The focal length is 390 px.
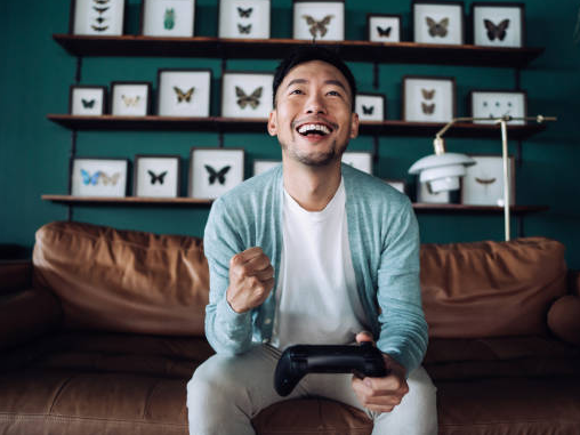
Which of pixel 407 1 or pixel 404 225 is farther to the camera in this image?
pixel 407 1

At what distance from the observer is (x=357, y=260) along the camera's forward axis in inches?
41.4

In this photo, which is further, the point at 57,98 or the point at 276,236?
the point at 57,98

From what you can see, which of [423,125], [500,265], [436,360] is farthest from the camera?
[423,125]

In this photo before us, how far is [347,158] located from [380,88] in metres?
0.58

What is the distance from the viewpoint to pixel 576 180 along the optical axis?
8.76 feet

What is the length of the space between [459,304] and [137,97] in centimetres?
231

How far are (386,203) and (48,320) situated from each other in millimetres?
1248

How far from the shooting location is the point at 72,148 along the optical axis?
2637 mm

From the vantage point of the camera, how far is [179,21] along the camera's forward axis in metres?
2.61

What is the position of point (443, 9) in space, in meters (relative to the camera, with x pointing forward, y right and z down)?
(2.65, 1.05, -1.42)

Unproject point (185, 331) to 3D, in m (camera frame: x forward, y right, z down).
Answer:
(1.49, -0.40, 0.44)

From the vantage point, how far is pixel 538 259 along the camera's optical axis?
5.29 feet

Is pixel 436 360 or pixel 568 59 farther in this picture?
pixel 568 59

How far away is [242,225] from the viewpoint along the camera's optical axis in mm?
1069

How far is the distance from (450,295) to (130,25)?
2.66 m

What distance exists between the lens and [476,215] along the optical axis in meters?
2.67

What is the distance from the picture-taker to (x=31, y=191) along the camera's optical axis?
263 cm

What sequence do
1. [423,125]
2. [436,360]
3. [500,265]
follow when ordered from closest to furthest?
[436,360] → [500,265] → [423,125]

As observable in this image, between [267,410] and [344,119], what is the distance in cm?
76

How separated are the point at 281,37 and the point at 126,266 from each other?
1.95 metres

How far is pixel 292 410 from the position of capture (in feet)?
3.06

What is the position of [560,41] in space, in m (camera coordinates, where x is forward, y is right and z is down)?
(2.74, 1.91, -1.25)
